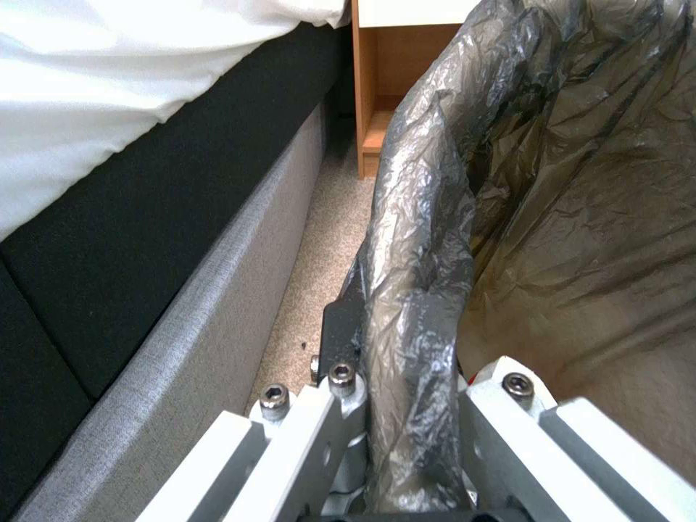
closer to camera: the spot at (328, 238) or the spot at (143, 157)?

spot at (143, 157)

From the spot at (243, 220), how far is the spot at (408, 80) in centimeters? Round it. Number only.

73

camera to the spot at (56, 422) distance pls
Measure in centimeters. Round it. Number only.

27

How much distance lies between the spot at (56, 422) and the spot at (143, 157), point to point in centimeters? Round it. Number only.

18

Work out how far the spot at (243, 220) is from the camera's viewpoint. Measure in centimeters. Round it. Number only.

46

